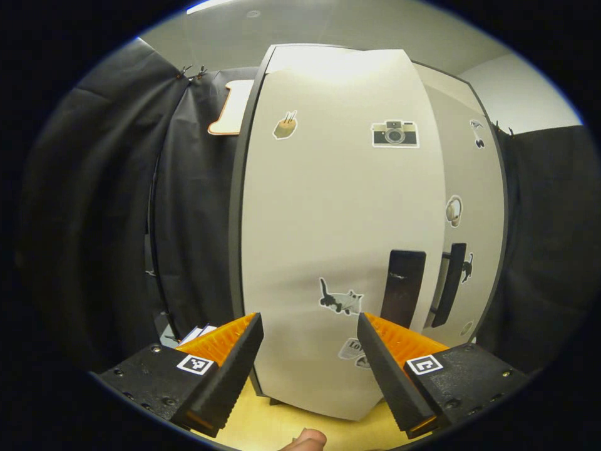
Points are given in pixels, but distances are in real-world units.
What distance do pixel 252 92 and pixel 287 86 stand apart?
64 mm

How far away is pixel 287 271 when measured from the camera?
243 millimetres

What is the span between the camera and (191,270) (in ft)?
2.040

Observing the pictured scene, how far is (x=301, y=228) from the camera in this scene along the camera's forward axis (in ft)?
0.786

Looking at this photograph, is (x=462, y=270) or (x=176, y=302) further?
(x=176, y=302)

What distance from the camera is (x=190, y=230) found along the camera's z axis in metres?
0.616

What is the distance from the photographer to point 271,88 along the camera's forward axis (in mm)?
256

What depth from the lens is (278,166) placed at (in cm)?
25.0

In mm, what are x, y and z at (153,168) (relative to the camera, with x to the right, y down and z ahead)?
(-523, -230, 541)

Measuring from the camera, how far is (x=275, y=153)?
0.250 meters

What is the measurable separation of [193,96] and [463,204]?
3.236ft

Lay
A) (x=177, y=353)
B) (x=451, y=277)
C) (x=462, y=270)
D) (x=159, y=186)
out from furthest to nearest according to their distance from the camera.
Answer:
1. (x=159, y=186)
2. (x=462, y=270)
3. (x=451, y=277)
4. (x=177, y=353)

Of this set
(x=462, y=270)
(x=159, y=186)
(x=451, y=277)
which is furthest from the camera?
(x=159, y=186)

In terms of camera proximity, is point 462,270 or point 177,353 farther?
point 462,270

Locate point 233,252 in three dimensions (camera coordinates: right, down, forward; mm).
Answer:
(-92, 41, 263)

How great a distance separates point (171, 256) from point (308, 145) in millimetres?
634

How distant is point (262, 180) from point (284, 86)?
0.190 meters

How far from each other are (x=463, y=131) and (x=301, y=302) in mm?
415

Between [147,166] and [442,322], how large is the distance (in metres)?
0.871

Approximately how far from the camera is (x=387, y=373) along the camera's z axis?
0.065m

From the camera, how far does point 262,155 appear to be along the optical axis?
255 mm

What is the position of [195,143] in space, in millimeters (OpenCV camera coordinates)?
(-387, -338, 604)
